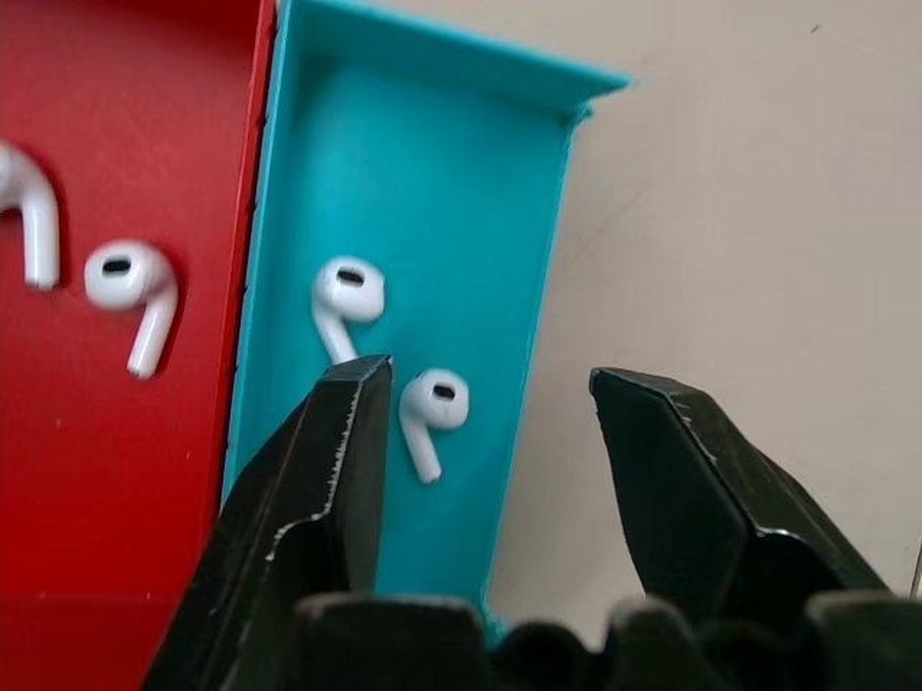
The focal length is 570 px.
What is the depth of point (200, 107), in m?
0.126
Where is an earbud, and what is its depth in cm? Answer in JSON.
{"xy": [26, 190], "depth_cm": 11.7}
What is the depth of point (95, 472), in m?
0.133
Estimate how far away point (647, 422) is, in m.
0.082
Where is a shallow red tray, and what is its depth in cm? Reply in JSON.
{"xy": [136, 100], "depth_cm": 12.3}
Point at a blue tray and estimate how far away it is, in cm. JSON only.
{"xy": [418, 143], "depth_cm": 13.5}
